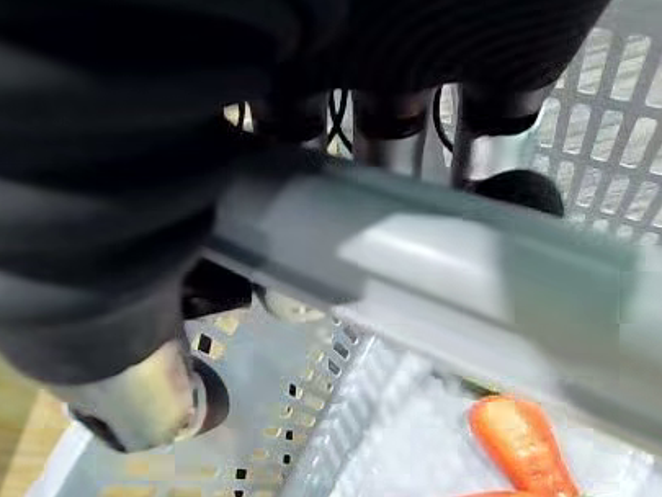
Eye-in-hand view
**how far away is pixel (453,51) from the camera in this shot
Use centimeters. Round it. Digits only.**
8

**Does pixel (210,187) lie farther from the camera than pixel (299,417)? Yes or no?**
No

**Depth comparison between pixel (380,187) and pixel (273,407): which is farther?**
pixel (273,407)

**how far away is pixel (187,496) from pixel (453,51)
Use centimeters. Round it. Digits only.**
22

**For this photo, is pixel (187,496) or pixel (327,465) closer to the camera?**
pixel (187,496)

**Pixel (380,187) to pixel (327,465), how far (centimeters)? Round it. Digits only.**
29

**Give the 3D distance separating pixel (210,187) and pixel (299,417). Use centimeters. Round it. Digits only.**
27

